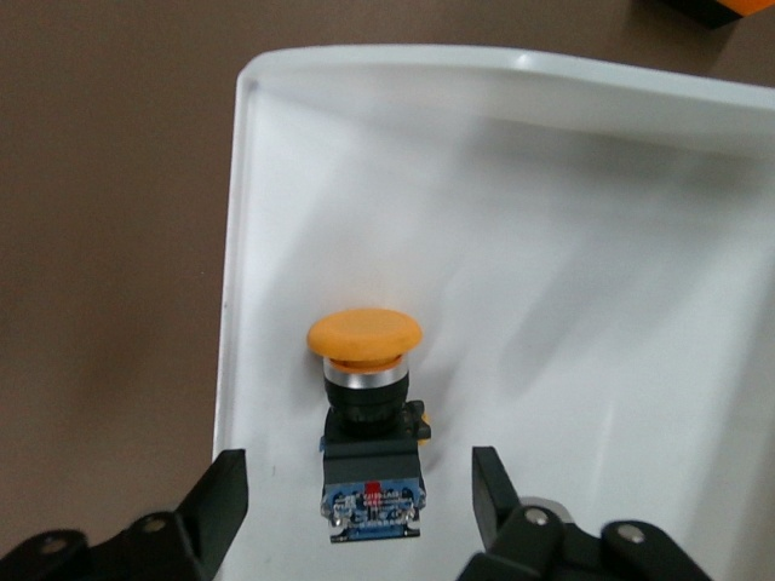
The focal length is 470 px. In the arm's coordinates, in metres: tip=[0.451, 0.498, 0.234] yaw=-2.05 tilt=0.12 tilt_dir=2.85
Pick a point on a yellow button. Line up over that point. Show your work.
Yellow button: at (363, 418)
Where the gripper would land: (359, 462)
Offset right in the image ≈ 0.003 m
Offset up in the image ≈ 0.021 m
Image right, in the arm's axes = (cos(yaw), sin(yaw)) = (cos(-2.05), sin(-2.05)) = (-0.461, -0.887)
Image up, in the arm's axes = (-sin(yaw), cos(yaw)) = (0.887, -0.461)
Move = offset right * image right + offset up * image up = 0.003 * (-0.461, -0.887) + 0.021 * (0.887, -0.461) = (0.017, -0.012) m
Goal = tip + move = (0.451, 0.498) + (0.017, -0.012) = (0.468, 0.486) m
Length of the move = sqrt(0.017^2 + (-0.012)^2) = 0.021 m
Lined up before moving (within 0.02 m)? 0.021 >= 0.02, so no
